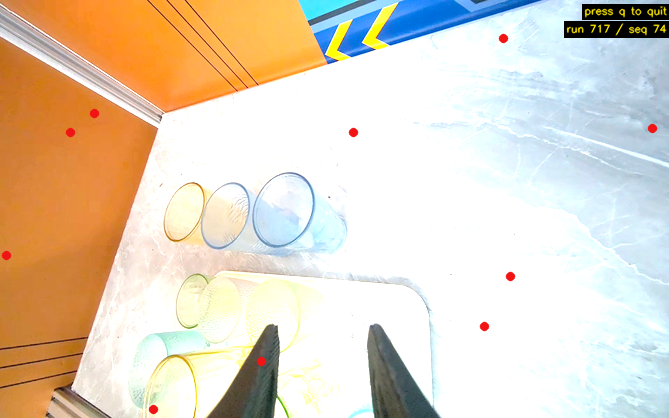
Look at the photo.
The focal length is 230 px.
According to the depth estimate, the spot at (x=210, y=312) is 0.315 m from the camera.
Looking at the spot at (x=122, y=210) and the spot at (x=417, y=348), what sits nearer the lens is the spot at (x=417, y=348).
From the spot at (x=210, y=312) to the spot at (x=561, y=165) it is 0.479 m.
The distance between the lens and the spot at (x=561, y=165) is 0.286 m.
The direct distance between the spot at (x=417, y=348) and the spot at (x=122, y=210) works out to 0.839 m.
